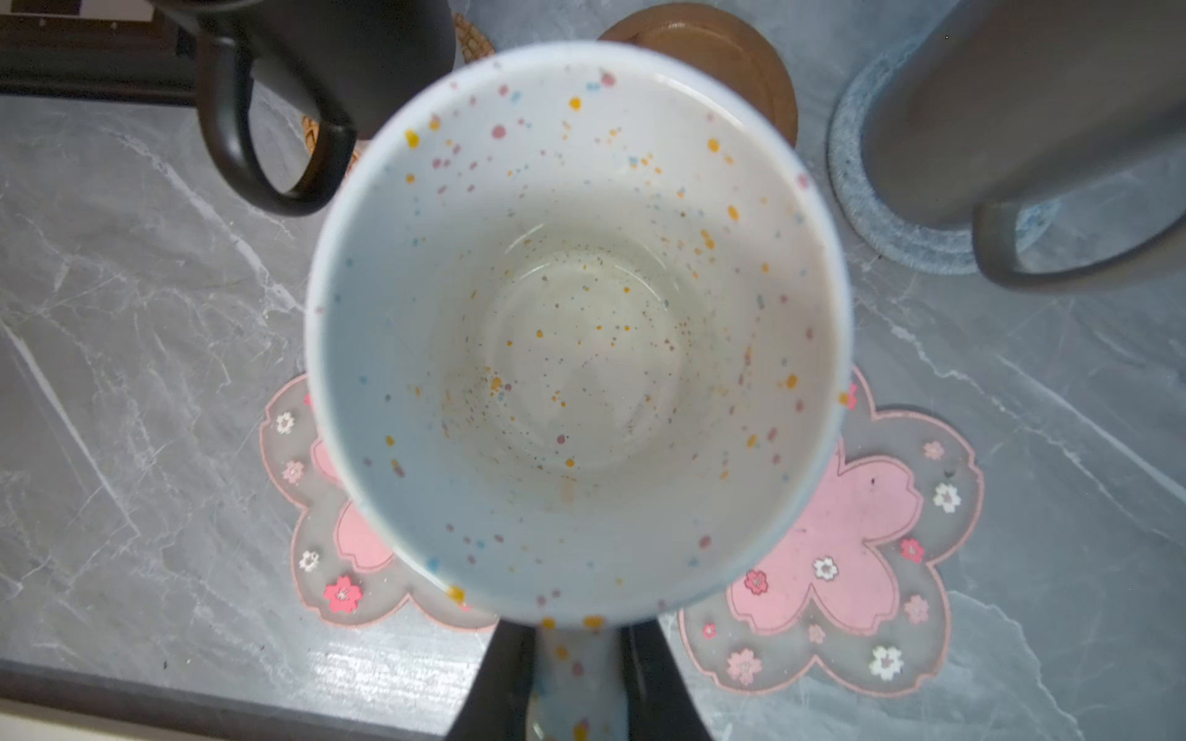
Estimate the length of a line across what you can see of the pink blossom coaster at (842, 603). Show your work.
Real size ≈ 13.9 cm
Edge pixels: (774, 690), (958, 434)
Apparent size = √((958 - 774)² + (690 - 434)²) = 315 px
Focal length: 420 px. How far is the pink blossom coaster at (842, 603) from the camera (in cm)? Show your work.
Depth = focal length × real size / apparent size = 420 × 13.9 / 315 = 18.5 cm
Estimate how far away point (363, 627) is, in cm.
20.5
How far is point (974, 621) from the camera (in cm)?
18.8
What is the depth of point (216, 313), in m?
0.218
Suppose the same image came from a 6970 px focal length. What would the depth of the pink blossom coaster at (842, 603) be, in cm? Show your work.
Depth = focal length × real size / apparent size = 6970 × 13.9 / 315 = 307.6 cm
